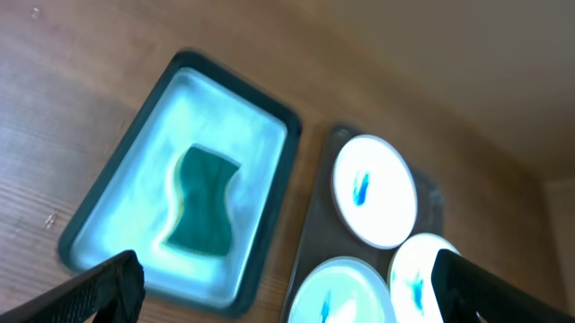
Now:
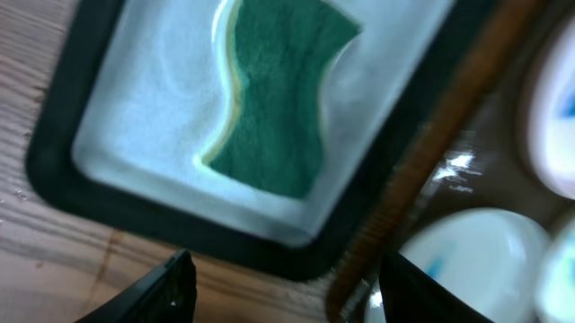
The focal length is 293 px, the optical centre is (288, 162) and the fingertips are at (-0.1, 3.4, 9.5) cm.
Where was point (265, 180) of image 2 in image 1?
[202, 244]
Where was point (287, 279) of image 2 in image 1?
out of view
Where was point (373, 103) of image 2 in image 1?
[254, 205]
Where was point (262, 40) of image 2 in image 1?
[193, 174]
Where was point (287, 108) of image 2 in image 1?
[209, 206]
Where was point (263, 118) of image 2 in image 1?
[197, 211]
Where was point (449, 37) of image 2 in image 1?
[281, 169]
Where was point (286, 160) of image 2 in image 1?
[212, 233]
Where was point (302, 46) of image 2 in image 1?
[213, 176]
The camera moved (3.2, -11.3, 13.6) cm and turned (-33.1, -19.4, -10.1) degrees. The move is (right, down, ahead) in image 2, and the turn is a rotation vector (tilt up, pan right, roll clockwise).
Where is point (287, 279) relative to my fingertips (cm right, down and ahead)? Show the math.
Match in image 1: out of view, so can't triangulate
Depth ≈ 21.3 cm
Right of the camera = (x − centre x) × depth ÷ focal length = (287 − 288) × 21.3 ÷ 293 = -0.1 cm
Down from the camera = (y − centre y) × depth ÷ focal length = (279 − 162) × 21.3 ÷ 293 = 8.5 cm
From the fingertips = (right, down, depth) − fingertips = (-0.1, 8.5, 21.3) − (-0.1, 3.4, 9.5) = (0.0, 5.1, 11.8) cm
Between the fingers? no
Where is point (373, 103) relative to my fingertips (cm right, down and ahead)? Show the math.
Match in image 1: (254, 205)
Lens distortion: small
Without the rotation = (254, 205) rotated by (33.1, 19.4, 10.1) degrees = (367, 27)
Shift in y = 27 − 103 = -76 px
Pixels from centre = 27 − 162 = -135 px
Depth = (focal length × move down − pixels from centre × move ahead) ÷ shift = (293 × (-11.3) − (-135) × 13.6) ÷ (-76) = (-3310.9 − (-1836)) ÷ (-76) = -1474.9 ÷ (-76) = 19.4 cm
Right of the camera = (x − centre x) × depth ÷ focal length = (373 − 288) × 19.4 ÷ 293 = 5.6 cm
Down from the camera = (y − centre y) × depth ÷ focal length = (103 − 162) × 19.4 ÷ 293 = -3.9 cm
From the fingertips = (right, down, depth) − fingertips = (5.6, -3.9, 19.4) − (-0.1, 3.4, 9.5) = (5.7, -7.3, 9.9) cm
Between the fingers? no
